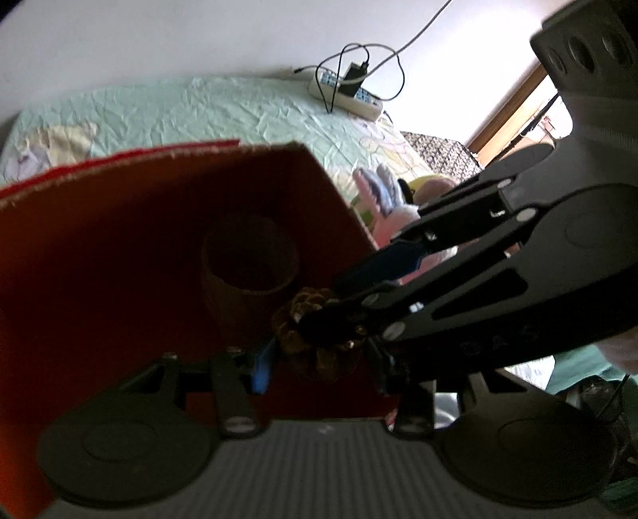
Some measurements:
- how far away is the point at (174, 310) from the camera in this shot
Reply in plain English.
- Somewhere near 23.4 cm.
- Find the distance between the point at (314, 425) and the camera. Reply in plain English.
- Close to 6.0 cm.
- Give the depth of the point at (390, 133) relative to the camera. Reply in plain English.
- It's roughly 60.9 cm from the lens.
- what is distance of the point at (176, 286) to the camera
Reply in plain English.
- Its depth is about 24.5 cm.
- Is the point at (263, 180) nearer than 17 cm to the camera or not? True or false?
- false
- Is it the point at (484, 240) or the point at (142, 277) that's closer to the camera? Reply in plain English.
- The point at (484, 240) is nearer the lens.
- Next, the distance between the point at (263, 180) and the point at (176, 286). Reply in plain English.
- Close to 12.4 cm.
